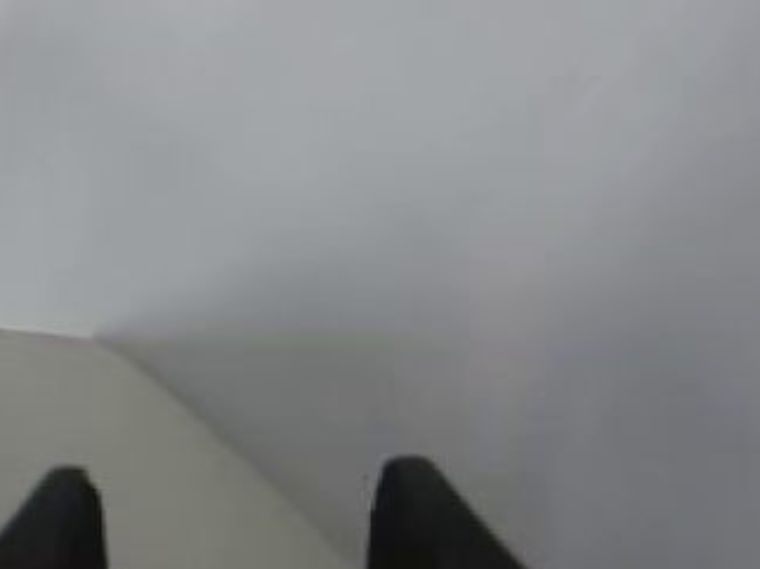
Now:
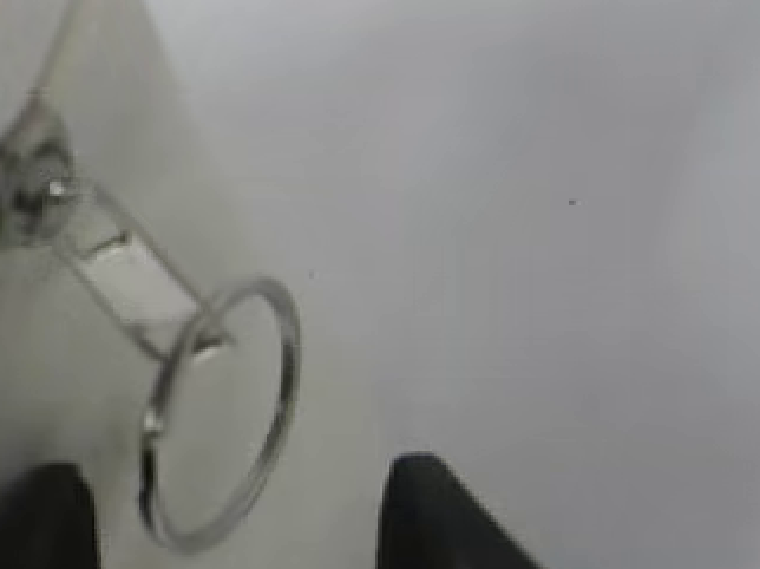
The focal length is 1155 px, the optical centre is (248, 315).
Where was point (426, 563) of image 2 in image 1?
on the gripper
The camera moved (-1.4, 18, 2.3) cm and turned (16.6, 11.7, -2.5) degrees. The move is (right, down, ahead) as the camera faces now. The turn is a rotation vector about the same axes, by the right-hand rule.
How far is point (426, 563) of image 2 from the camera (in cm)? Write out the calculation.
In image 1: it moves with the camera, so can't triangulate
Depth ≈ 9.7 cm
